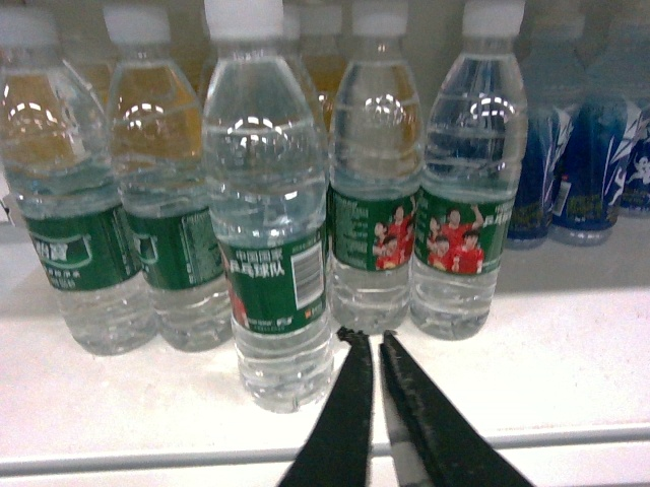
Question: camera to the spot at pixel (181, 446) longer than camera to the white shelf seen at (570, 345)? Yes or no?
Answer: no

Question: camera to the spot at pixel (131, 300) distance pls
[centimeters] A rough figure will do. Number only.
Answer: 29

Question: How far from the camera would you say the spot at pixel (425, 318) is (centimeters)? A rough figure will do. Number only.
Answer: 31

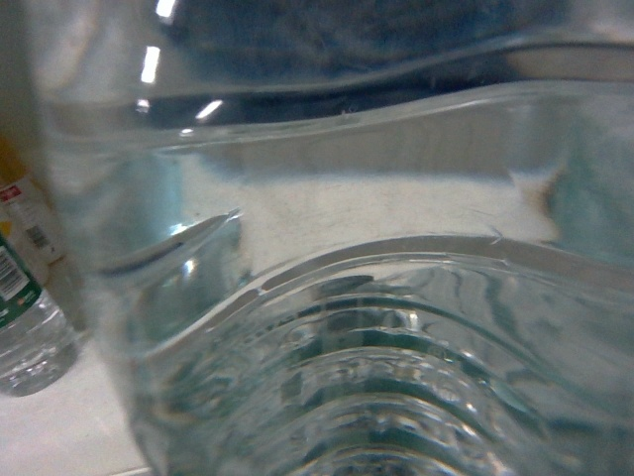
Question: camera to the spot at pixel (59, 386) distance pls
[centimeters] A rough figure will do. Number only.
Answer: 29

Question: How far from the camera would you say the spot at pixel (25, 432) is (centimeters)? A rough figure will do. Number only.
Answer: 27

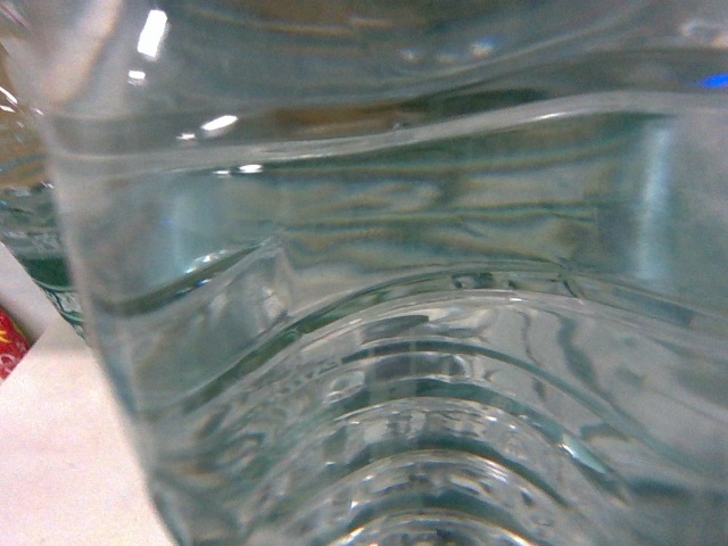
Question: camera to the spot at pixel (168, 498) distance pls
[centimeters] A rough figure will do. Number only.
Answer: 20

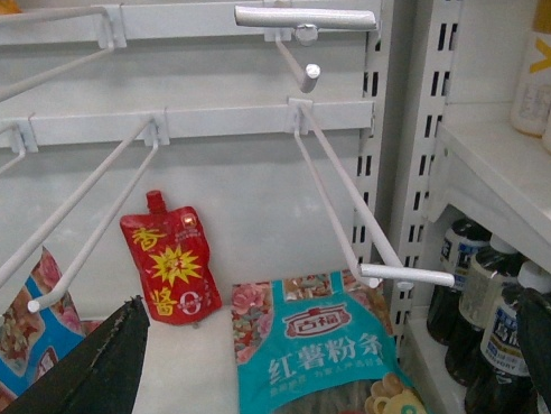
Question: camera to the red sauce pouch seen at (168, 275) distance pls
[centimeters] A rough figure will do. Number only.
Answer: 54

